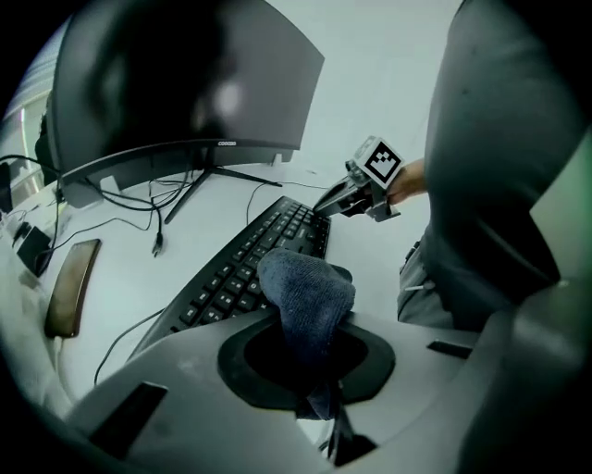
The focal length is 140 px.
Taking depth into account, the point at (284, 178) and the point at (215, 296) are 46.7 cm apart.
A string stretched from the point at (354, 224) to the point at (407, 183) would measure 18.1 cm.
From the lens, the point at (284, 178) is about 49.6 cm away.
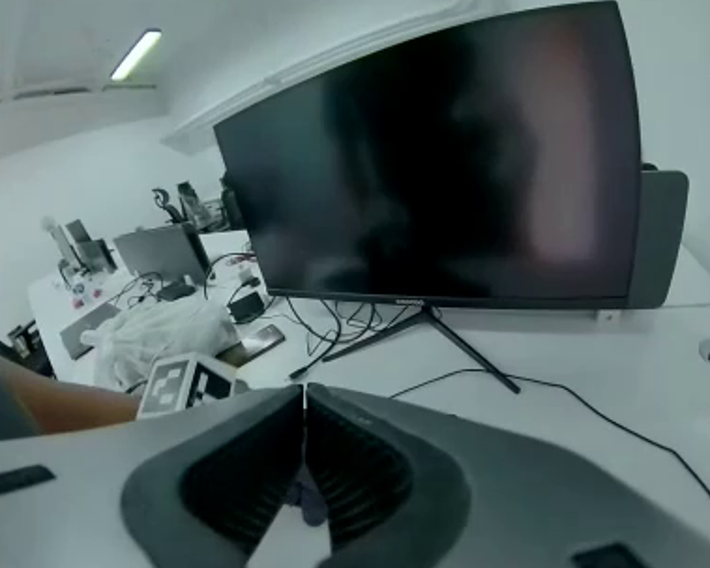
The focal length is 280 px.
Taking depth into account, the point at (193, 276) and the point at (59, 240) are 174.9 cm apart.
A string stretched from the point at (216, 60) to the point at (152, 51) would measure 103.1 cm.
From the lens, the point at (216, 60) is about 289.6 cm away.
